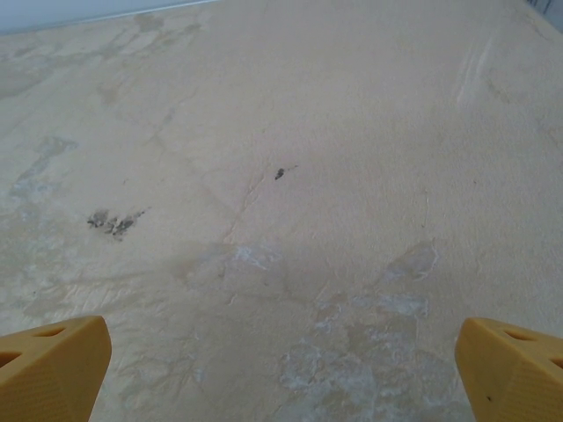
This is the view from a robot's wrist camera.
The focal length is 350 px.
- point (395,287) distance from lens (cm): 15.5
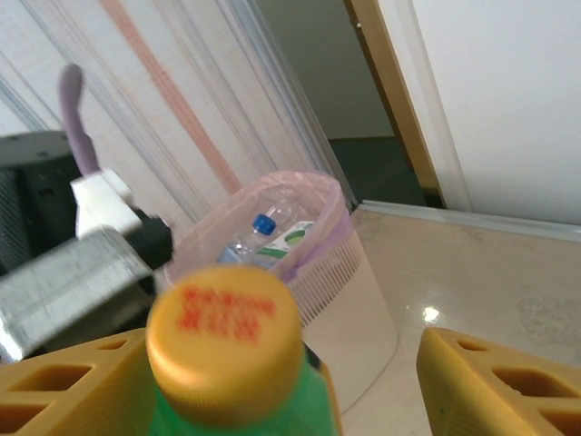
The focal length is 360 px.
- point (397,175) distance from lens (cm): 249.5
